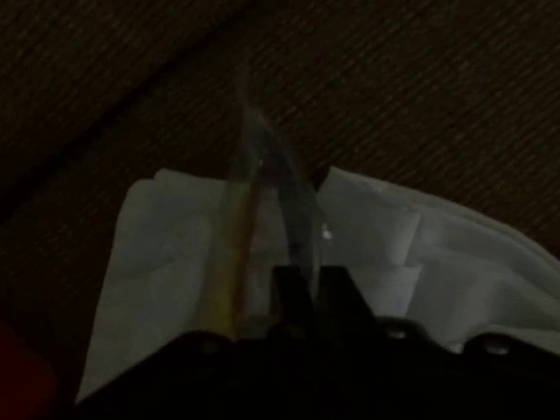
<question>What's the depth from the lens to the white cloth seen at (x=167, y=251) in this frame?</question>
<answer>About 21.5 cm</answer>
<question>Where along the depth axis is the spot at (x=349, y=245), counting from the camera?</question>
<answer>About 21.6 cm</answer>
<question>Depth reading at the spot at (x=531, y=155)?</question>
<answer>About 24.7 cm</answer>
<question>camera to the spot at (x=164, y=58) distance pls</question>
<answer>About 23.5 cm</answer>
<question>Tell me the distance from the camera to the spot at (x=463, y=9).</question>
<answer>About 24.3 cm</answer>
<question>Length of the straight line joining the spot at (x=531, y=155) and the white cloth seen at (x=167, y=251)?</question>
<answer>About 14.4 cm</answer>
